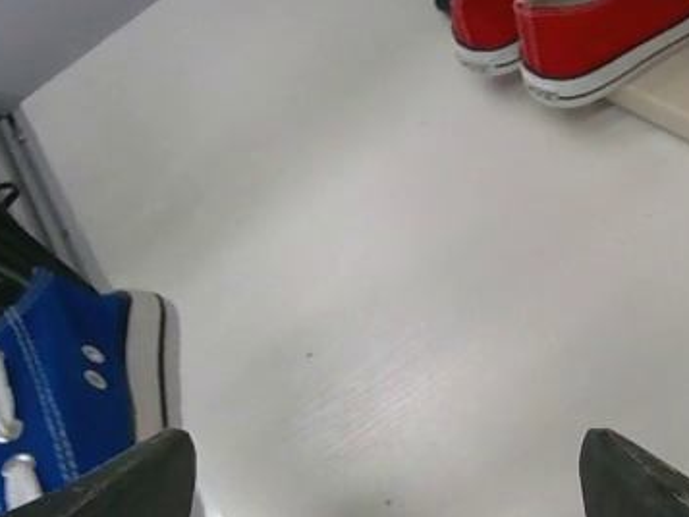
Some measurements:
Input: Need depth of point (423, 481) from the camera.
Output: 44.1cm
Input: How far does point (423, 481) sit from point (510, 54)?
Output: 29.3cm
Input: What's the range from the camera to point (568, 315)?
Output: 46.2cm
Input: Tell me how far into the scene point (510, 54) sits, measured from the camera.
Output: 52.8cm
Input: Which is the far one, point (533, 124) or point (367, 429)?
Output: point (533, 124)
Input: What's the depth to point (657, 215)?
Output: 47.5cm
